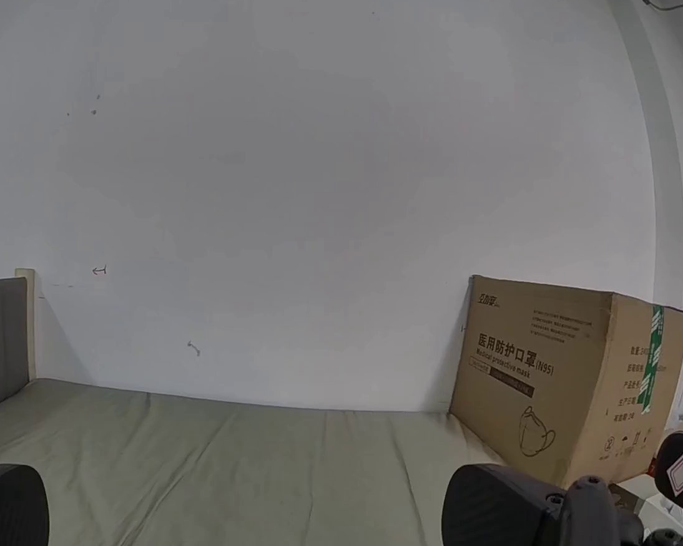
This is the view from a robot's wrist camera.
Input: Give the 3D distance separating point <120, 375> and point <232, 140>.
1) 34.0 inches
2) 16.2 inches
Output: 1)
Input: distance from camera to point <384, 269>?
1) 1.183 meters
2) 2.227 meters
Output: 1)
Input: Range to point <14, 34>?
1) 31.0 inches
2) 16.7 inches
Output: 1)
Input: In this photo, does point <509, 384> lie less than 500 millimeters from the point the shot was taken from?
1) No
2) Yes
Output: 1)
